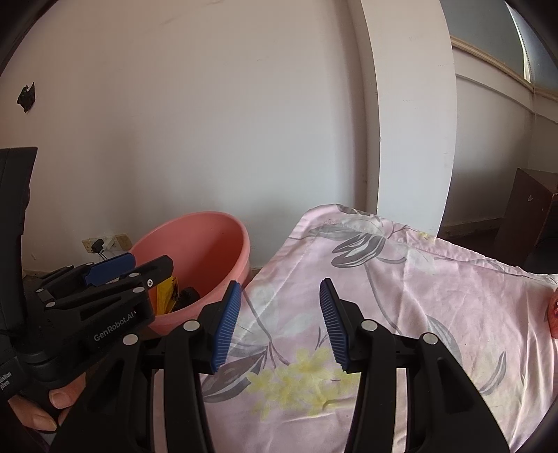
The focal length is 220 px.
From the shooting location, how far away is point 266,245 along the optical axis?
0.811 metres

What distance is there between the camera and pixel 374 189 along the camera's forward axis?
1.897 feet

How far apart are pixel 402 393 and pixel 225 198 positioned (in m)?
0.691

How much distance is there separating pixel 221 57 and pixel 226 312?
2.090 ft

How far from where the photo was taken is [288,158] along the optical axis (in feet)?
2.032

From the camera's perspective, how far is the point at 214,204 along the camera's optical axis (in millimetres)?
710

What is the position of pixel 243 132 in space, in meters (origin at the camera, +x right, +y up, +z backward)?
(-0.110, 0.282, -0.575)

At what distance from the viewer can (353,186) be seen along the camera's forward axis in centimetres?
66.5

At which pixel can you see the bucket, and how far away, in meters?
(195,244), 0.387 meters

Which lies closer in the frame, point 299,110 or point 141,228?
point 299,110

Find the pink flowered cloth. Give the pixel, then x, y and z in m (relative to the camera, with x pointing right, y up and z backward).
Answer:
(401,296), at (0.138, -0.076, -0.209)

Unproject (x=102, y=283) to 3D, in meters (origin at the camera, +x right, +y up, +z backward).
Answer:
(-0.150, -0.045, -0.129)

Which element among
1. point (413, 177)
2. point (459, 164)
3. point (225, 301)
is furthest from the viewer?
point (459, 164)

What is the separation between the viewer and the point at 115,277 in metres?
0.144

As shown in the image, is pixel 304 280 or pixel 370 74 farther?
pixel 370 74

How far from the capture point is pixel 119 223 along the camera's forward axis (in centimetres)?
75.7

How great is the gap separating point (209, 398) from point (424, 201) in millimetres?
706

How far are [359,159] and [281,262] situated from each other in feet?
1.601

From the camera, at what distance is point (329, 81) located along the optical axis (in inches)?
18.90
